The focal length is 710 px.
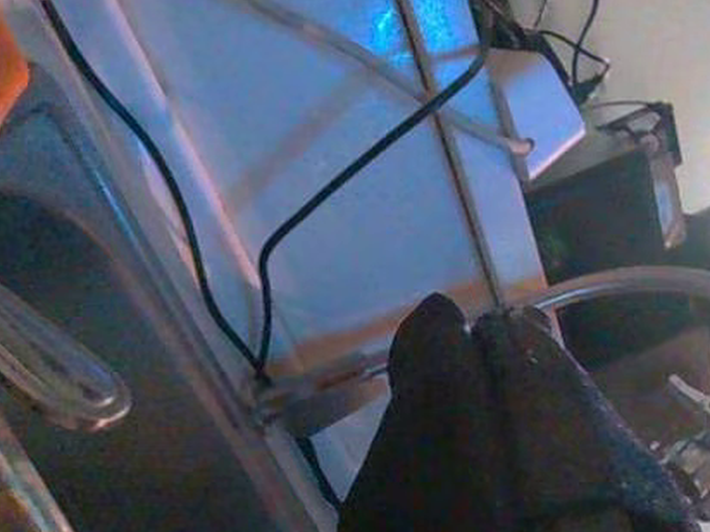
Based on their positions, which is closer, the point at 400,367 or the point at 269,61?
the point at 400,367

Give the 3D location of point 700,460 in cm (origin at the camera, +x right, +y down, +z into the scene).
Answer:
(15.9, 9.0, 30.5)

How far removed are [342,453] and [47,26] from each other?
380mm

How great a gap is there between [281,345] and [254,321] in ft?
0.094

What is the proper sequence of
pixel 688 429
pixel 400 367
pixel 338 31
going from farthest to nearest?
pixel 338 31
pixel 688 429
pixel 400 367

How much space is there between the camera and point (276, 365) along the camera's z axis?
50.9 cm

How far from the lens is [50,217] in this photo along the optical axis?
0.323 metres

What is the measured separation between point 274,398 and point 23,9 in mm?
267

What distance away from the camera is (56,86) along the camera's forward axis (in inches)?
13.53

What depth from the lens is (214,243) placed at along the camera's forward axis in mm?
477

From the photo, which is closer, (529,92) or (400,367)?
(400,367)

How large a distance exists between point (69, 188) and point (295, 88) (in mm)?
167

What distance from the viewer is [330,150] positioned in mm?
466

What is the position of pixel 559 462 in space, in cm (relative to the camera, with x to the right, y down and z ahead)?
(1.9, 1.8, 6.2)

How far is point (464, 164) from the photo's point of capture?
0.469 meters

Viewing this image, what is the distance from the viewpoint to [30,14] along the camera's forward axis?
13.78 inches

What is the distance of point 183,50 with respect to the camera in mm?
437

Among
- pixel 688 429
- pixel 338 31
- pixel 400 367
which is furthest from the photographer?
pixel 338 31

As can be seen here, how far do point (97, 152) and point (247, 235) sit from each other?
0.463 ft

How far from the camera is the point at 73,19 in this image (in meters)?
0.391

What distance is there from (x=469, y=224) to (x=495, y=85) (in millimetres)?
100

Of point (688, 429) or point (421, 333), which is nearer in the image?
point (421, 333)

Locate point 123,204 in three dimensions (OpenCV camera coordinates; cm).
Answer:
(-12.0, -3.2, 37.9)
